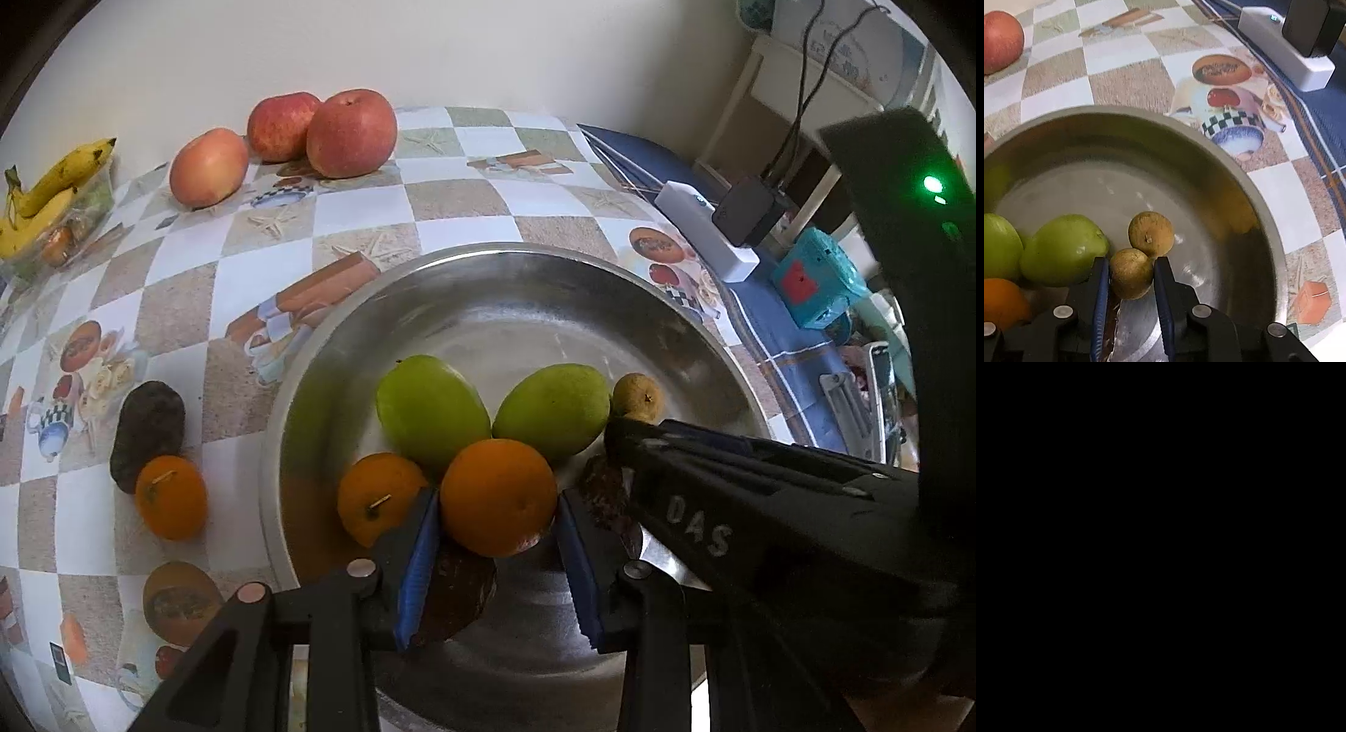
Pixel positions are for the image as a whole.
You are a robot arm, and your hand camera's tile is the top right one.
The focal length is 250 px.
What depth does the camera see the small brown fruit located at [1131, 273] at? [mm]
114 millimetres
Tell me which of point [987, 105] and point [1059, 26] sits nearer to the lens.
Point [987, 105]
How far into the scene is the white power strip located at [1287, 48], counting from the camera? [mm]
199 millimetres
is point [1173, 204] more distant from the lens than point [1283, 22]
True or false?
False
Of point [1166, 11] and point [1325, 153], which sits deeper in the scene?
Point [1166, 11]
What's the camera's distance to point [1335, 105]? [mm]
198 millimetres
